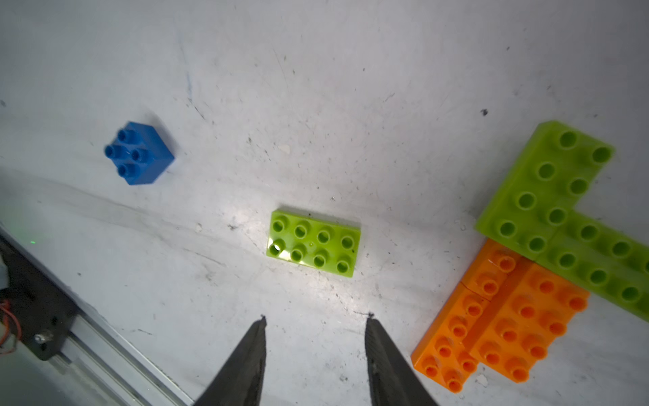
Prompt: If tape were laid horizontally from the left edge of the picture, which would it reach using less tape, the lime-green lego brick at pixel (307, 241) or the blue brick at pixel (138, 153)?
A: the lime-green lego brick
B: the blue brick
Response: B

Prompt: To list the lime-green lego brick at pixel (307, 241) ahead of the blue brick at pixel (138, 153) when naming things across the image from one edge to the other, which edge, left or right, do you begin at?
A: right
B: left
Response: A

Prompt: If y increases upward from the bottom of the image, is the y of the lime-green lego brick at pixel (307, 241) minus the y of the blue brick at pixel (138, 153) negative or positive?
A: negative
B: positive
Response: A

